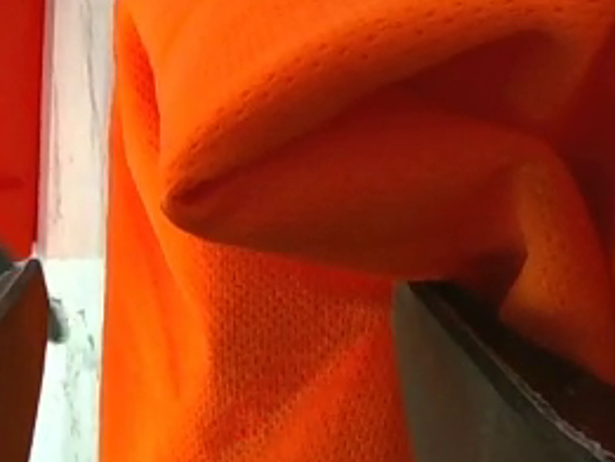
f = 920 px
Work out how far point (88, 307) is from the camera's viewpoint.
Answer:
45 centimetres.
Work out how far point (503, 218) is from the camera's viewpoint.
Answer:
12 centimetres.
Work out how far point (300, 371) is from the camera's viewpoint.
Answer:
15 centimetres.
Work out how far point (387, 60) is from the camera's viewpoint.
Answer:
11 centimetres.
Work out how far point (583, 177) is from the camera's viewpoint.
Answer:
11 centimetres.
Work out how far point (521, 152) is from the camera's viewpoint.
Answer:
11 centimetres.
